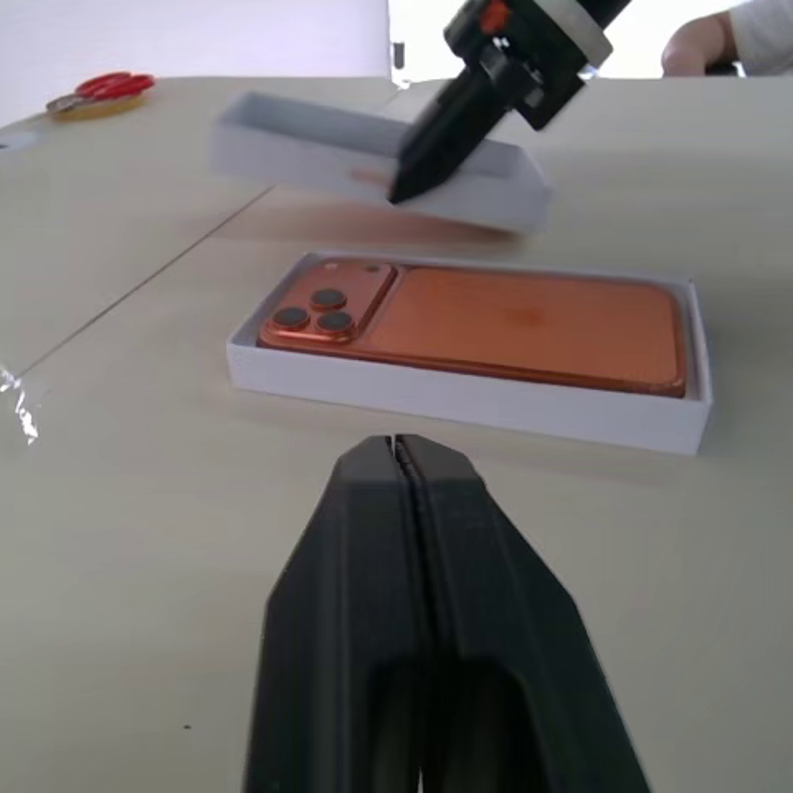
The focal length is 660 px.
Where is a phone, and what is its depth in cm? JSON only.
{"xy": [580, 331], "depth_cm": 24.1}
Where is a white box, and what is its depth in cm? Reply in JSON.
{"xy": [584, 413], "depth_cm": 21.8}
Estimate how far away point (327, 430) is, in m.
0.242
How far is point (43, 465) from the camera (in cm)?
24.1
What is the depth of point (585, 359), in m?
0.226
